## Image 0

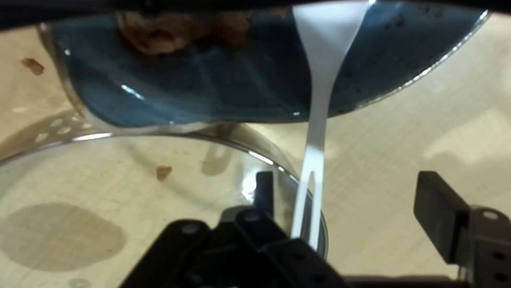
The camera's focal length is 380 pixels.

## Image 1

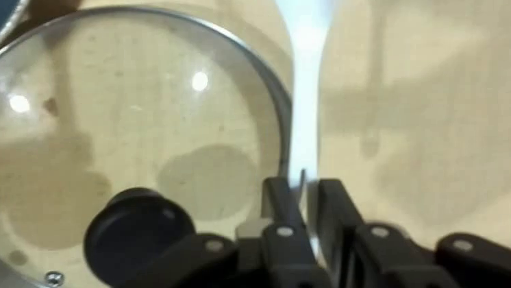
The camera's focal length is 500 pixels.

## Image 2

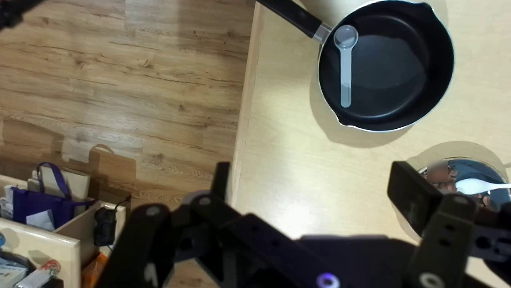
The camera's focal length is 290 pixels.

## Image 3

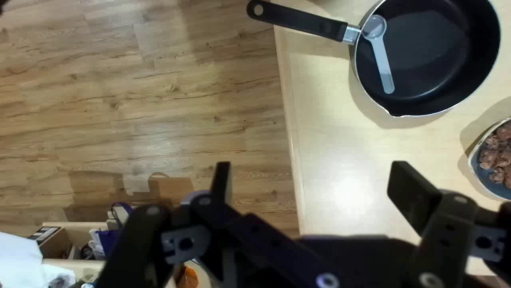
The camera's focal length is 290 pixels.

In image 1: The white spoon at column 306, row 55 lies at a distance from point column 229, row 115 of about 15.5 cm.
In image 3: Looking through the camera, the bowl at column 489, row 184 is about 57.5 cm away.
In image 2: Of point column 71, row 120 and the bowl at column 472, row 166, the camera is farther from point column 71, row 120.
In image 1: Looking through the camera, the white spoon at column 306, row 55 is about 16.2 cm away.
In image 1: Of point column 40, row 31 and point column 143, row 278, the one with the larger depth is point column 40, row 31.
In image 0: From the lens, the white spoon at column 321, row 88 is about 15.4 cm away.
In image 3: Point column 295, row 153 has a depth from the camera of 64.9 cm.
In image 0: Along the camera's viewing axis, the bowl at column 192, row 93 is 15.0 cm out.
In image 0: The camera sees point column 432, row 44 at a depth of 16.1 cm.
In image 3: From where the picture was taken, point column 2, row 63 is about 167.3 cm away.
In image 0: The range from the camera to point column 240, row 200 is 23.5 cm.
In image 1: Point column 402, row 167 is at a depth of 37.1 cm.
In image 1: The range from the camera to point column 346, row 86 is 33.0 cm.
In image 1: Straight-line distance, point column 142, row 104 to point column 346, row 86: 13.1 cm.
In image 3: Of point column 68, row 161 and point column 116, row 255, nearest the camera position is point column 116, row 255.
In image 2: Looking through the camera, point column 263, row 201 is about 65.2 cm away.
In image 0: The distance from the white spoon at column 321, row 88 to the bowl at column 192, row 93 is 5.1 cm.
